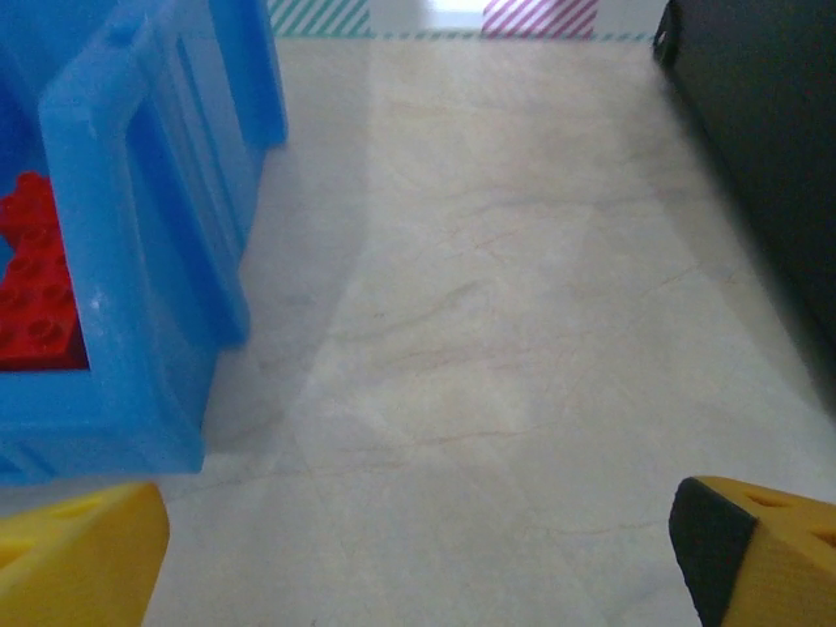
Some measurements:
Along the gripper's pointing direction, the red lego at 39,316 lies ahead of the fingertips by 9.0 centimetres.
The lateral offset of the red lego at 39,316 from the gripper fingertips is 13.2 centimetres left.
